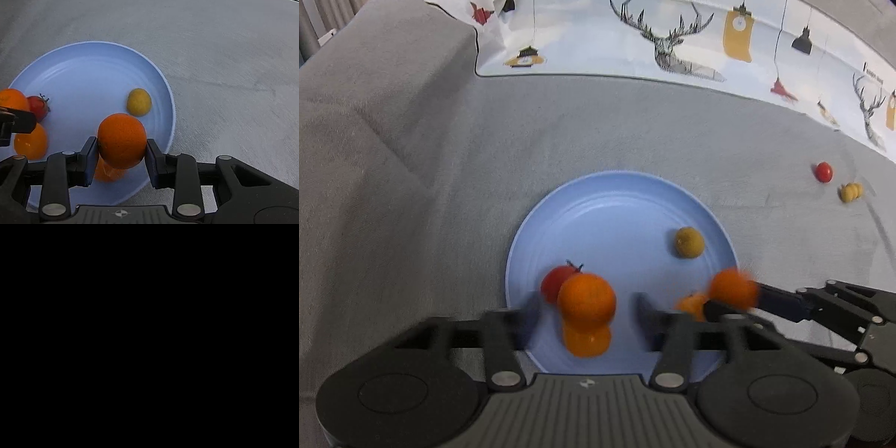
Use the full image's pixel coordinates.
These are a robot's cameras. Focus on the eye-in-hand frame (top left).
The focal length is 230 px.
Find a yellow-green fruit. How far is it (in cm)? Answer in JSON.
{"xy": [139, 102], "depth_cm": 22.3}
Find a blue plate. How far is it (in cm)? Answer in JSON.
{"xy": [94, 56], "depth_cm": 27.5}
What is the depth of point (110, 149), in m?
0.13
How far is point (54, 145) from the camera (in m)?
0.23
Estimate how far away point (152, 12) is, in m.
0.33
